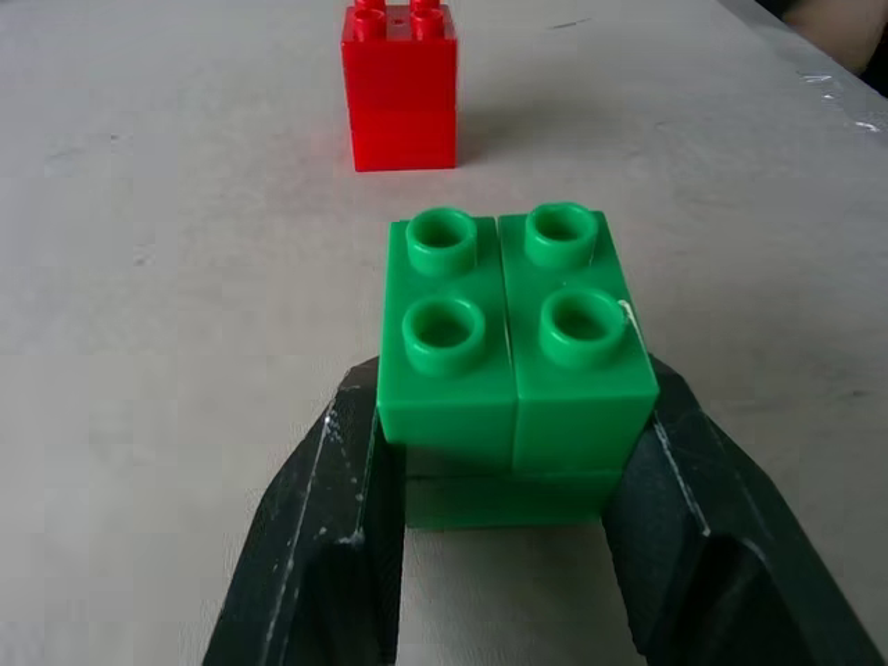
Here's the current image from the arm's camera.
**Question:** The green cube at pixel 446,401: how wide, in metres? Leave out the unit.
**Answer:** 0.016

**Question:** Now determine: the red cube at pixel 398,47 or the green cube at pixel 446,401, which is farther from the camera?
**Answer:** red cube

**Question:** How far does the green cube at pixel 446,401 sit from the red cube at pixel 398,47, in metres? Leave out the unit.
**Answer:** 0.123

